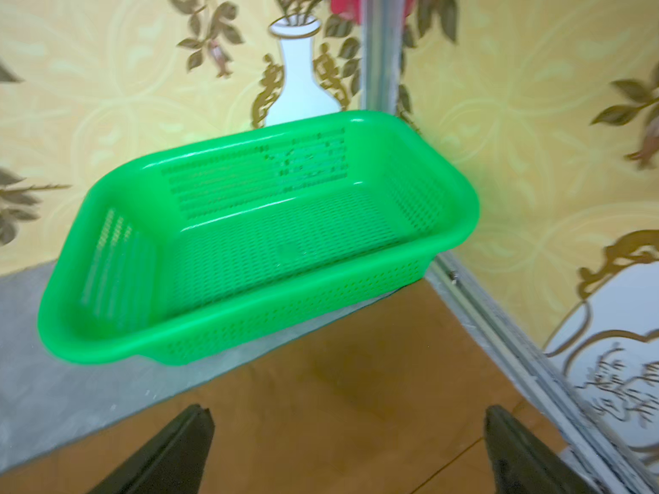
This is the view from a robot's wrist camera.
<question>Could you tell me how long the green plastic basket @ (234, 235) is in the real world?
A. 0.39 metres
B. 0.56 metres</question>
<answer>A</answer>
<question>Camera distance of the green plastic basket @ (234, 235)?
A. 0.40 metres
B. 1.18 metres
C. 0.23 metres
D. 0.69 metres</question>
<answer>A</answer>
